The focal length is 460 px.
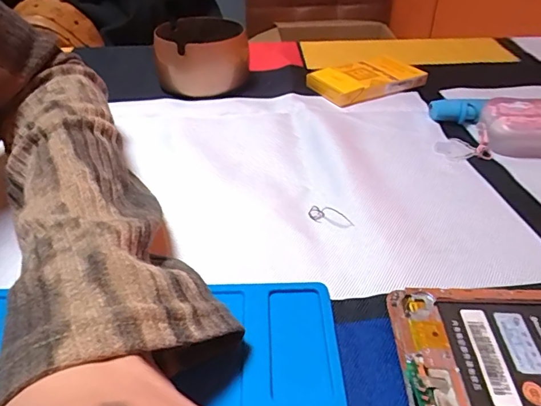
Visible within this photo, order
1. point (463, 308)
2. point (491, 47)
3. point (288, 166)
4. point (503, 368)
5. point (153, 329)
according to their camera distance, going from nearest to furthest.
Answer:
point (153, 329) < point (503, 368) < point (463, 308) < point (288, 166) < point (491, 47)

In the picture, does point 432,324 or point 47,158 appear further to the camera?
point 47,158

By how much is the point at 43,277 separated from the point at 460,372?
0.165 m

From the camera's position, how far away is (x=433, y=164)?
329 millimetres

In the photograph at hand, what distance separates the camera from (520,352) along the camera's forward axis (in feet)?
0.624

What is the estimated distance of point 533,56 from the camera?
50.5cm

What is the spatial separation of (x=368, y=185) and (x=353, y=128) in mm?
76

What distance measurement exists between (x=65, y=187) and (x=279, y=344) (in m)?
0.122

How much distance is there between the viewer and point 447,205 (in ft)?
0.951

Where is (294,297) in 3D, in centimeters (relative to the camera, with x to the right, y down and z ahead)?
(1.2, 4.7, 22.9)

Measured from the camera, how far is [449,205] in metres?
0.290

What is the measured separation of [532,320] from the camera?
0.672ft

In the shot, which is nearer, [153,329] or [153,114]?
[153,329]

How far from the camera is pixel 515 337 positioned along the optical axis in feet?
0.642

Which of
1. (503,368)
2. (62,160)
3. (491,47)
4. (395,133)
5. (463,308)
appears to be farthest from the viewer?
(491,47)

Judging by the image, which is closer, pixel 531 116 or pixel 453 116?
pixel 531 116

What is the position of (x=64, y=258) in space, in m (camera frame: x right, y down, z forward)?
(-0.079, 0.021, 0.176)

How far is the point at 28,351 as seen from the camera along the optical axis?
0.480 ft

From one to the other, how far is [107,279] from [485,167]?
0.276 m

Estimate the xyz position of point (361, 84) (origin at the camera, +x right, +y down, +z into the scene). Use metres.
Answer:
(0.082, -0.108, 0.416)

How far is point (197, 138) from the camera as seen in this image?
359 millimetres

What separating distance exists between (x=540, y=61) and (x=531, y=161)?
230 mm
